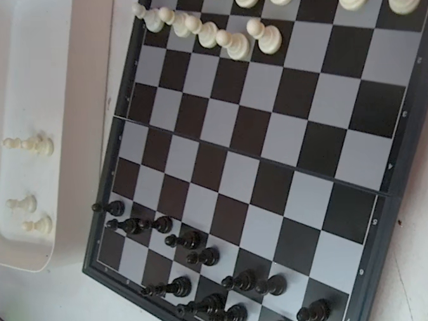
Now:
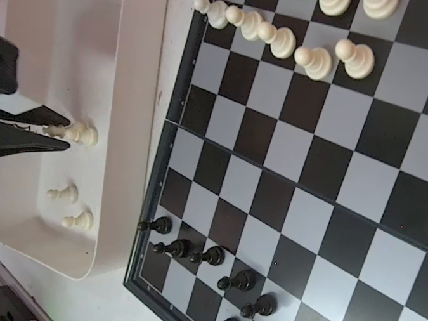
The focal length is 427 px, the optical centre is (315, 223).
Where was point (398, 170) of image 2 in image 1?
[307, 121]
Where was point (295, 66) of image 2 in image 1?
[220, 51]
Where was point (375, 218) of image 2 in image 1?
[292, 163]
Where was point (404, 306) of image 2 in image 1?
[321, 230]
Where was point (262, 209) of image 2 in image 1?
[201, 175]
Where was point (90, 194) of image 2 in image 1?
[48, 200]
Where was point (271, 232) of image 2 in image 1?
[210, 193]
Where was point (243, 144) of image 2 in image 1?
[182, 124]
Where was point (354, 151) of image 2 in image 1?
[272, 112]
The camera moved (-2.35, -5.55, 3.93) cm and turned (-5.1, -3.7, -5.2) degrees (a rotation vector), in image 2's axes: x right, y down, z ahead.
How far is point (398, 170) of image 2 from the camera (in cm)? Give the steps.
Same point in image 1: (307, 121)
Lens distortion: small, but non-square pixels can throw off triangulation
Depth: about 21.2 cm
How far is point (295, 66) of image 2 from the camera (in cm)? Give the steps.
Same point in image 1: (220, 51)
Lens distortion: small, but non-square pixels can throw off triangulation
Depth: about 24.6 cm
